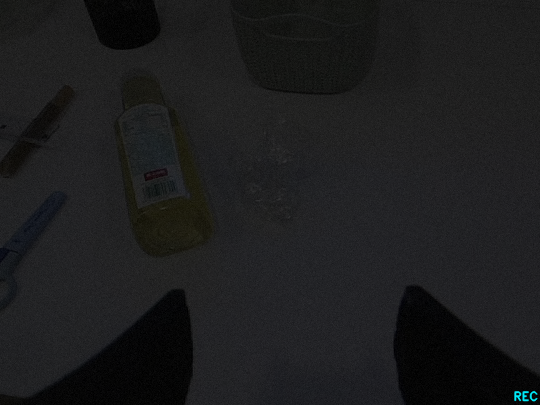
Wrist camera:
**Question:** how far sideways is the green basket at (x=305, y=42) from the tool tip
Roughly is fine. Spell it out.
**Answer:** Right by twenty-one millimetres

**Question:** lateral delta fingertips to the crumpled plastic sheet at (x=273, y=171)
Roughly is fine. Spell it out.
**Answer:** Left by twelve millimetres

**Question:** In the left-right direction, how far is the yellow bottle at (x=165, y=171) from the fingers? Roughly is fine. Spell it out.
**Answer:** Left by ninety-six millimetres

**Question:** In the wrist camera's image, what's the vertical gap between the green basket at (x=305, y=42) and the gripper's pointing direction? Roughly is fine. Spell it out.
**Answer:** Up by thirty-four millimetres

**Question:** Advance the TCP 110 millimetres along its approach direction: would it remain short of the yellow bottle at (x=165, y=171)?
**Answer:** Yes

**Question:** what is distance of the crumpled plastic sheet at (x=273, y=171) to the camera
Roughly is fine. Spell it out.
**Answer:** Four hundred thirty-nine millimetres

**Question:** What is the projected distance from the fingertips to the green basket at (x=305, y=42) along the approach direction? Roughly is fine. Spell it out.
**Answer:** Three hundred seventy millimetres

